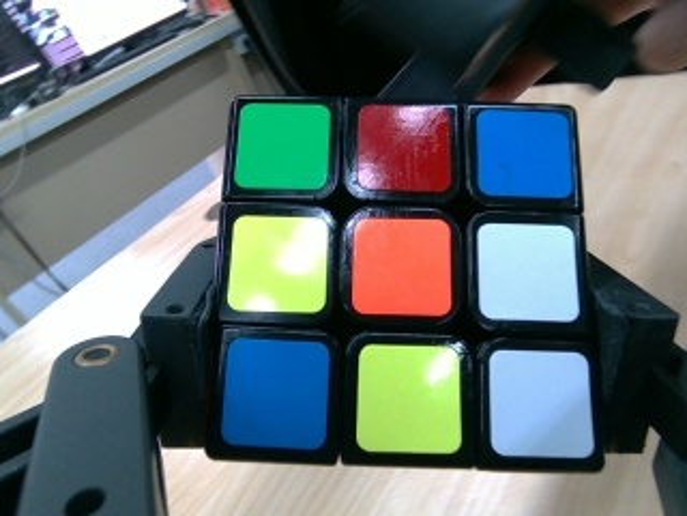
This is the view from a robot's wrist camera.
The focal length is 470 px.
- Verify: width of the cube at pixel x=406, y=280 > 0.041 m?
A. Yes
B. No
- A. Yes
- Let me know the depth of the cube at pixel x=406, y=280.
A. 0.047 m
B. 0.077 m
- B. 0.077 m
